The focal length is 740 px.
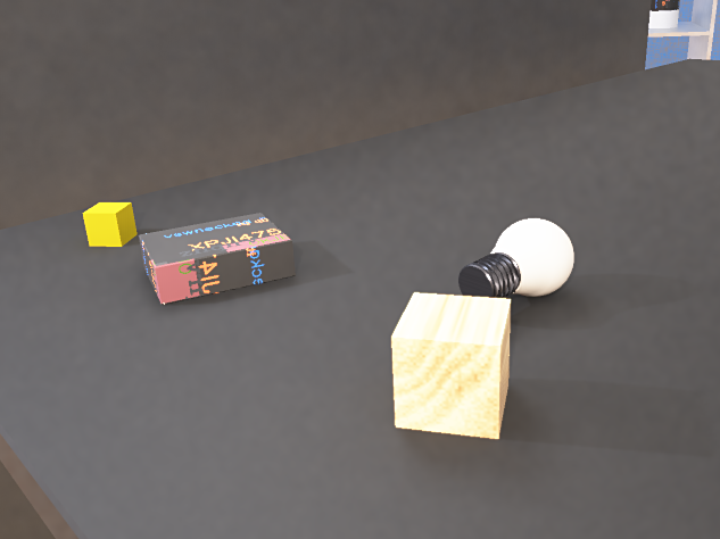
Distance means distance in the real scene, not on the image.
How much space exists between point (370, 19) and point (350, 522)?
2.591 ft

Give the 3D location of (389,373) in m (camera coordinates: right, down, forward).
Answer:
(0.015, 0.053, 0.371)

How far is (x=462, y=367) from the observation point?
1.007ft

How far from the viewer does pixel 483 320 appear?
32.0cm

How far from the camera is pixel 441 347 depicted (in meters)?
0.306

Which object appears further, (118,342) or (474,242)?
(474,242)

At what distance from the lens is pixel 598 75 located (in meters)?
1.319

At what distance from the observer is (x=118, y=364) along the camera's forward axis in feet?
1.298

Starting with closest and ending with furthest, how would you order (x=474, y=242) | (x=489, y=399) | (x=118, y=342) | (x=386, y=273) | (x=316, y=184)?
(x=489, y=399) → (x=118, y=342) → (x=386, y=273) → (x=474, y=242) → (x=316, y=184)

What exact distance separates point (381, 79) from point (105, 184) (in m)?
0.401

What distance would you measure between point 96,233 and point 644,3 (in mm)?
1170

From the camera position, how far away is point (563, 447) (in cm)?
30.8

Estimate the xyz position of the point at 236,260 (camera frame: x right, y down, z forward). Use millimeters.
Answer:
(-80, -5, 473)

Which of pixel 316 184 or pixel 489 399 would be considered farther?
pixel 316 184

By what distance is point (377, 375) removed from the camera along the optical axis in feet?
1.213

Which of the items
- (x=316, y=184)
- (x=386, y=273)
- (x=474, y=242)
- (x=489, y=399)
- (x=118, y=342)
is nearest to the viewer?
(x=489, y=399)

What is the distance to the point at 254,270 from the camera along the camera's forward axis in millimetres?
481

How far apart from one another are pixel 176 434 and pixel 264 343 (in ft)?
0.289

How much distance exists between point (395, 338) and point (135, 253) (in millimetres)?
308

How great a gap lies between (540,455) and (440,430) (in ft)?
0.144

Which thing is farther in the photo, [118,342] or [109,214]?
[109,214]

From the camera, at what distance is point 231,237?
0.496 metres

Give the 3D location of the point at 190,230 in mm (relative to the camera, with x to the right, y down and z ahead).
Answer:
(-118, -27, 514)
